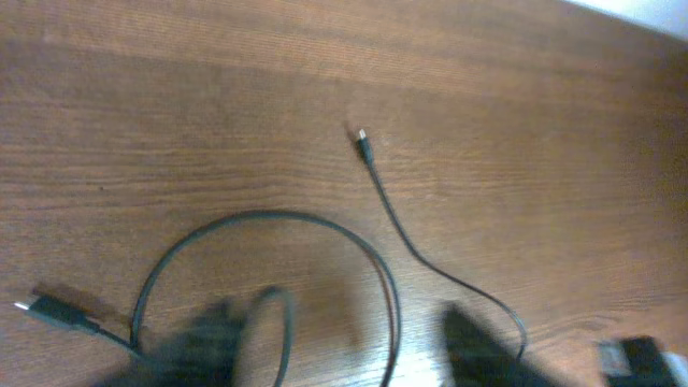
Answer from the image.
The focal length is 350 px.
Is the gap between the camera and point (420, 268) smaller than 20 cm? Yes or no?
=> no
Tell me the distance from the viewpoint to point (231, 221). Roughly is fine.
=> I'd say 24 cm.
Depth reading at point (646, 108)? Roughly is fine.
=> 52 cm or so.
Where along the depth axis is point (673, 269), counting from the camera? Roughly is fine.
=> Maybe 51 cm.
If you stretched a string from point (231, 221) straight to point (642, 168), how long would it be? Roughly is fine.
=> Just about 57 cm.
